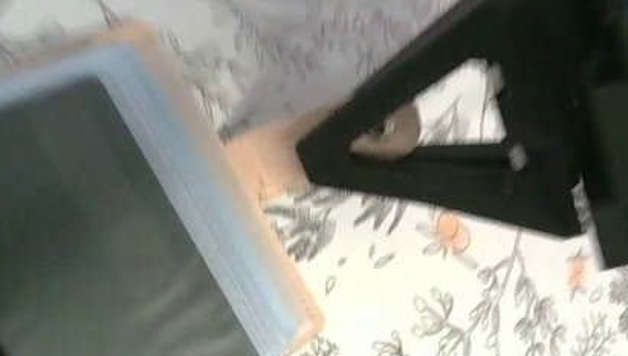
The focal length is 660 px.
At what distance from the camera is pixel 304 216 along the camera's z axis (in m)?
0.215

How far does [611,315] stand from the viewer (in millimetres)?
289

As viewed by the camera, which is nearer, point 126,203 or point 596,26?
point 596,26

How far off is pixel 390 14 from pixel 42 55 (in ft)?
0.406

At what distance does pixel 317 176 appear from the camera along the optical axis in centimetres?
19.4

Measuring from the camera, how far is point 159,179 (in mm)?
176

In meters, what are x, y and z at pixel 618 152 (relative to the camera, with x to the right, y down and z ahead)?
(0.062, -0.005, 0.127)

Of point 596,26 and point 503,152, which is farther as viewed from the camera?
point 503,152

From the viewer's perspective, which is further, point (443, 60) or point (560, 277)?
point (560, 277)

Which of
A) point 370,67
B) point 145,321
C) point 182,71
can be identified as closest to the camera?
point 145,321

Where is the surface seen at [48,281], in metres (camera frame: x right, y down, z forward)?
(-0.058, 0.023, 0.157)

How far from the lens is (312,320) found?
7.70 inches

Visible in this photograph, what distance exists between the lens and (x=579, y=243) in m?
0.286

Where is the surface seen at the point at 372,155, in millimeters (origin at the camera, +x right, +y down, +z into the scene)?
(17, -7, 190)

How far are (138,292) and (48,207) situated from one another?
28 mm

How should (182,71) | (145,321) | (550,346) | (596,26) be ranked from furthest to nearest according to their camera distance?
(550,346), (182,71), (145,321), (596,26)

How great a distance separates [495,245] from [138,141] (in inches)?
5.77

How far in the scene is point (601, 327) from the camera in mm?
284

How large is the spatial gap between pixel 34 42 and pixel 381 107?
0.091 metres

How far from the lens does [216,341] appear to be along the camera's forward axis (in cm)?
17.3

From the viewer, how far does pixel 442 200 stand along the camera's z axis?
178 millimetres

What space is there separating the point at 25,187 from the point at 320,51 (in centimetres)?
10.8
